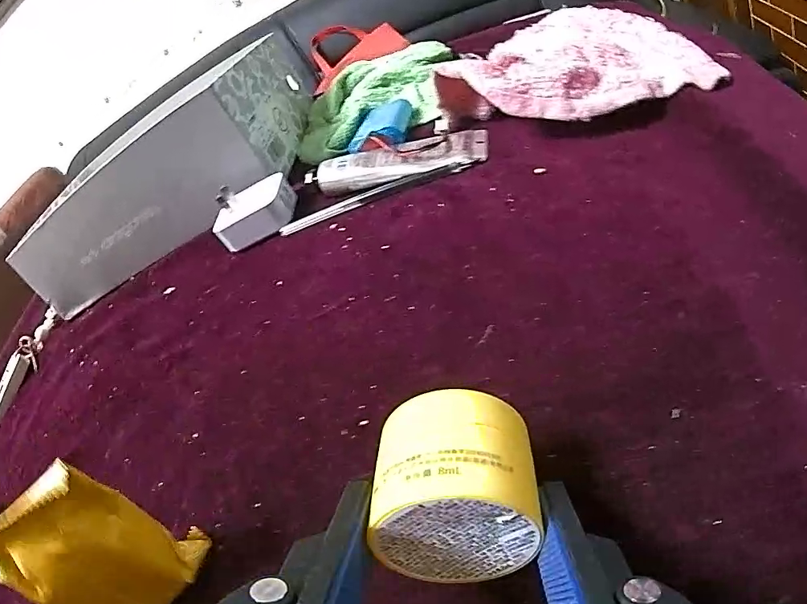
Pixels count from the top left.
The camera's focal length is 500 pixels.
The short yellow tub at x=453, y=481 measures 3.6 centimetres across.
